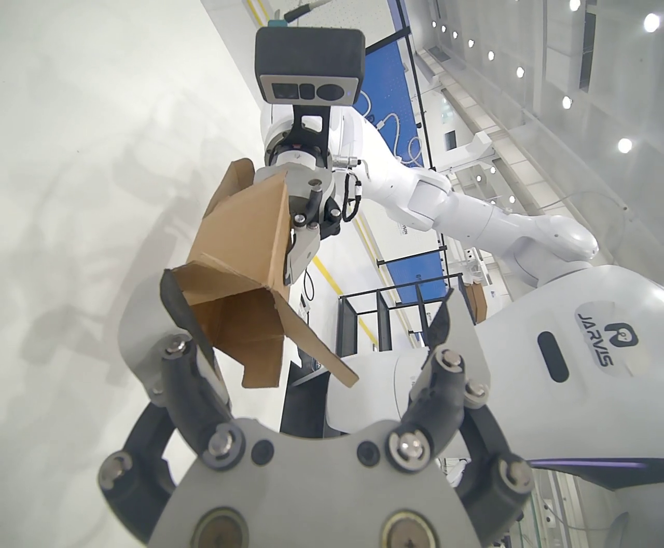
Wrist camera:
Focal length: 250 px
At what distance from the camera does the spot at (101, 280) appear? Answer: 8.2 in
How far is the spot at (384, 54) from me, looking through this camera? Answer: 85.1 in
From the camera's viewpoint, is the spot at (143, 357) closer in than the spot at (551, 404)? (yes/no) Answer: yes
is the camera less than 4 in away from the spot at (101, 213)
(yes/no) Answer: no
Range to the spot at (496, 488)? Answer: 2.2 in
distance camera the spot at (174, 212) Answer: 11.6 in
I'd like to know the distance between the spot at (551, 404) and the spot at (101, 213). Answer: 21.7 in
